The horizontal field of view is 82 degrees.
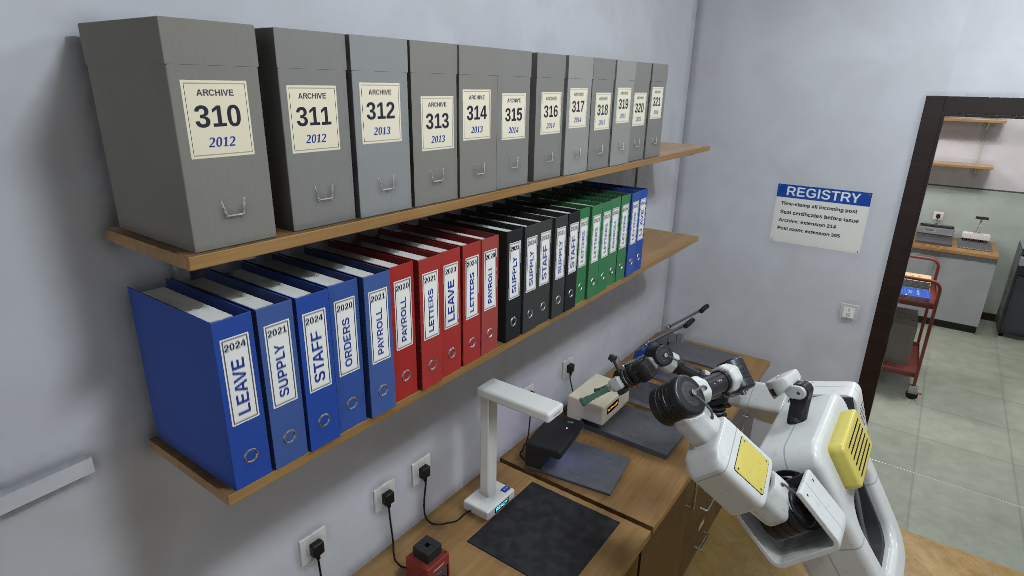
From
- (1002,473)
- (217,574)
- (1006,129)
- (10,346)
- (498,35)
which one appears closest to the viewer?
(10,346)

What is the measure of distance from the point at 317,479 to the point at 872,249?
2.682 meters

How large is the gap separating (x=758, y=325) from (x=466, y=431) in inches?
76.07

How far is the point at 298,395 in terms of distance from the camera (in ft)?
3.603

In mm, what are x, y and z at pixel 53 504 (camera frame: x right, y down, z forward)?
(-834, 394, 1075)

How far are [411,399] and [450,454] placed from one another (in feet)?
2.527

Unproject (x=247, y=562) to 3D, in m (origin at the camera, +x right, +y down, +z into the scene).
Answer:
(-0.651, 0.675, 1.455)

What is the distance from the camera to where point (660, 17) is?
2.710 meters

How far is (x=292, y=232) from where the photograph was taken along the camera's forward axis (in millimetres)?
1038

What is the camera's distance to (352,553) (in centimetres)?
176.0

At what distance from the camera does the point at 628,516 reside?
6.707ft

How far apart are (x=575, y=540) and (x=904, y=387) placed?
3.980 m

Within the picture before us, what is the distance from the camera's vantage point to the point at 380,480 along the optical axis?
1794 mm

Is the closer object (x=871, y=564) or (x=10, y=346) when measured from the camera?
(x=10, y=346)

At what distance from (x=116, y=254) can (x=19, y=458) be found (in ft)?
1.251

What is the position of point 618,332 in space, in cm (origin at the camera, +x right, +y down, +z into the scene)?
(55.5, 23.2, 308.0)

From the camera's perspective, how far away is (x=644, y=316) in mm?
3342

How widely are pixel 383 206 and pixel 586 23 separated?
4.649 feet

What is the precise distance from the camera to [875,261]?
112.45 inches

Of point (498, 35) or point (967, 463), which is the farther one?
point (967, 463)

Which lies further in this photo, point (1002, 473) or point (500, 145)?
point (1002, 473)

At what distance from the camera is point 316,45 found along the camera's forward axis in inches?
39.19

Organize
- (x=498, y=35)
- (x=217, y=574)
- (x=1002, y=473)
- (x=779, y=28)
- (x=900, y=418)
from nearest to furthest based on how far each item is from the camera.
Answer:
(x=217, y=574) → (x=498, y=35) → (x=779, y=28) → (x=1002, y=473) → (x=900, y=418)
